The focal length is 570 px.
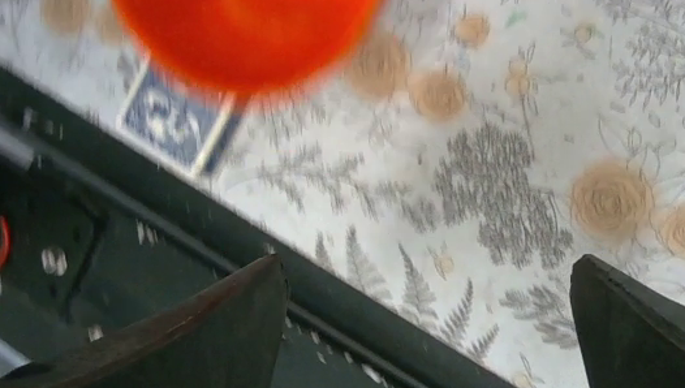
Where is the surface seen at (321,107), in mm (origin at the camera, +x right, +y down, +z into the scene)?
(-11, -49, 327)

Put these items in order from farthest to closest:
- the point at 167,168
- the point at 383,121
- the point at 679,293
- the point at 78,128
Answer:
the point at 78,128
the point at 167,168
the point at 383,121
the point at 679,293

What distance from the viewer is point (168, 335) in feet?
0.315

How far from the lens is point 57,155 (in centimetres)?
40.3

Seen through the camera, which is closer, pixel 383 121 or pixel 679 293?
pixel 679 293

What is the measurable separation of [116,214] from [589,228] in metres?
0.286

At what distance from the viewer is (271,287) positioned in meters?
0.139

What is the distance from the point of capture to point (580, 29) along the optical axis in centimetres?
27.4

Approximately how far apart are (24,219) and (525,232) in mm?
319

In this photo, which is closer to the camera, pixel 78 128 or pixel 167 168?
pixel 167 168

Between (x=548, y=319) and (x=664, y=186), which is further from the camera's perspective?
(x=548, y=319)

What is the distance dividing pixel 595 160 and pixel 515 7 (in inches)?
3.58

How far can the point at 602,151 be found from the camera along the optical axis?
0.270 metres

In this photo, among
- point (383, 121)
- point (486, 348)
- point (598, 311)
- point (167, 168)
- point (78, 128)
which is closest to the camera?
point (598, 311)

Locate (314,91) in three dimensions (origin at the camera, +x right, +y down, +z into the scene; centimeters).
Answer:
(-1.5, -5.8, 32.8)

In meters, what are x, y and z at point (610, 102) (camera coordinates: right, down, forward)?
(0.135, -0.047, 0.268)

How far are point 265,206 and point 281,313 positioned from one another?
0.196 metres

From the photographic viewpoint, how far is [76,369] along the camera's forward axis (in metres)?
0.083

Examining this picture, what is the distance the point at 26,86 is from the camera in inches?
16.13

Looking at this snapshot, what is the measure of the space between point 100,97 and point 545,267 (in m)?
0.292

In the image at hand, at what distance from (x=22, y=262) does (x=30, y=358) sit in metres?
0.063

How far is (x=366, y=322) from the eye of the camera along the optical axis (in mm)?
321

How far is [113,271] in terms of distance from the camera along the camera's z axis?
0.378m
